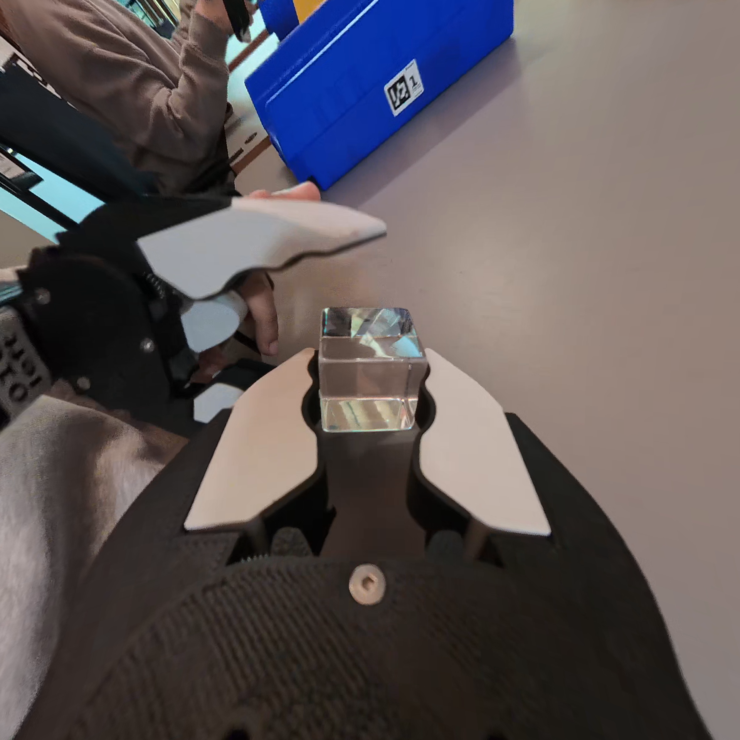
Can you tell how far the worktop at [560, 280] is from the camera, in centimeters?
18.4 cm
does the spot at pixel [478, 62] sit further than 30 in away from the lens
No
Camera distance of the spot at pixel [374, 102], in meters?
0.333 m
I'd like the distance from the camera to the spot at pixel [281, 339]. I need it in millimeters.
291 mm
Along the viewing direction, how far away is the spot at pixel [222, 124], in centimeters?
80.3 cm
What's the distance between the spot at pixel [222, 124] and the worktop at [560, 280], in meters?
0.983 m
